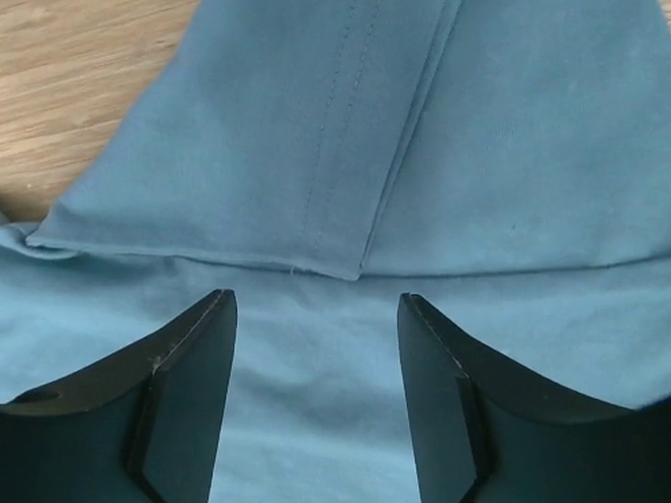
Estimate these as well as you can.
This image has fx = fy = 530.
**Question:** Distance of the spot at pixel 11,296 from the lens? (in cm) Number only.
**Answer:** 22.0

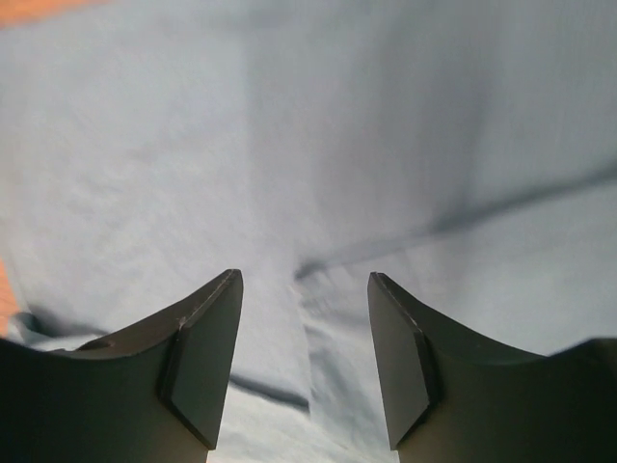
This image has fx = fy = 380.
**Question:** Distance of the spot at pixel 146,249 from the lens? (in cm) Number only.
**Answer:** 29.4

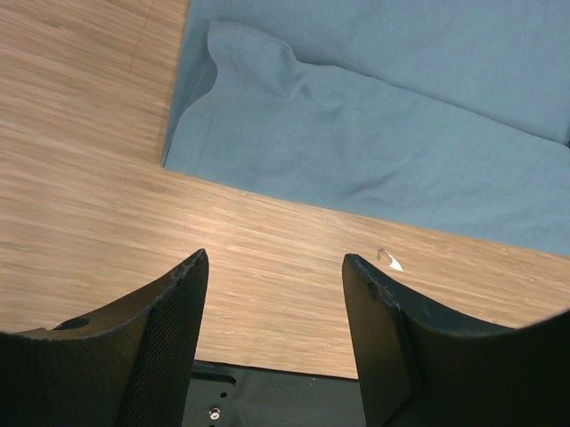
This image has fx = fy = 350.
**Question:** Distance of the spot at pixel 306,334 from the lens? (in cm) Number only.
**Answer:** 35.7

